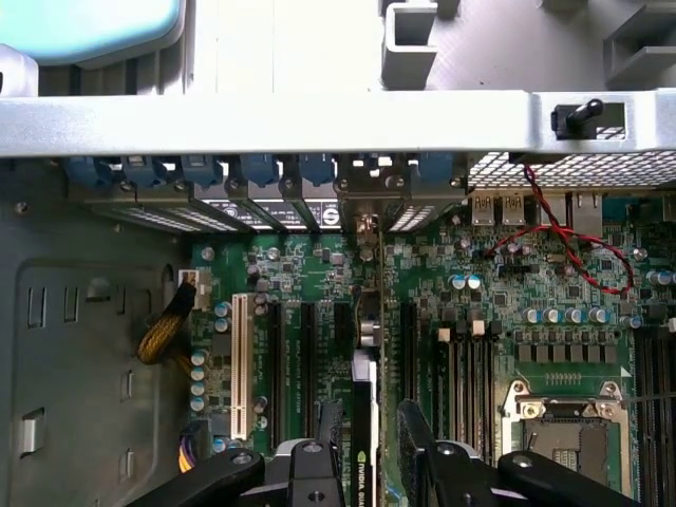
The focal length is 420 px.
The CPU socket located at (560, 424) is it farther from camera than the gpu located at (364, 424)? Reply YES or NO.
YES
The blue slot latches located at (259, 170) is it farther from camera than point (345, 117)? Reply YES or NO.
YES
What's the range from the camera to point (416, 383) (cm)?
24.9 cm
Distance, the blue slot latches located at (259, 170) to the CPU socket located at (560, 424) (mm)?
235 mm
